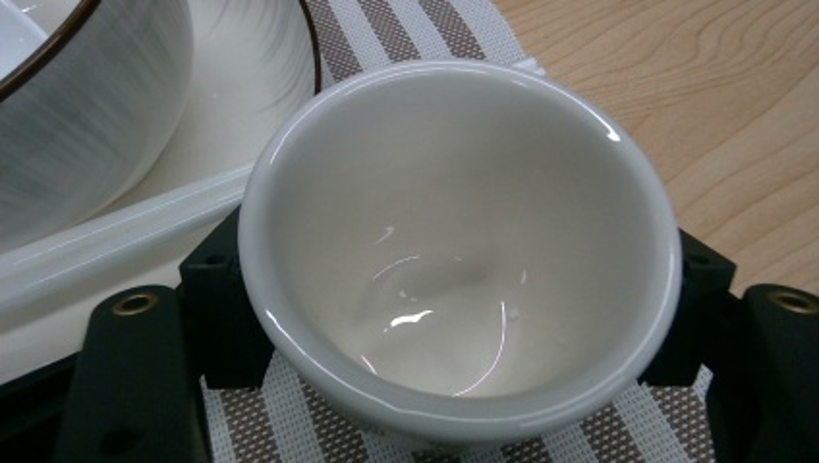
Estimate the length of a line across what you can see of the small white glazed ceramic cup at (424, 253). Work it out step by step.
Real span ≈ 7.7 cm
Endpoints: (240, 253), (678, 253)
Span in pixels = 678 − 240 = 438 px
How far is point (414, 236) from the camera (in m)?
0.124
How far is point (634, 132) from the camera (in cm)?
15.0
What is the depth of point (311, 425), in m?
0.118
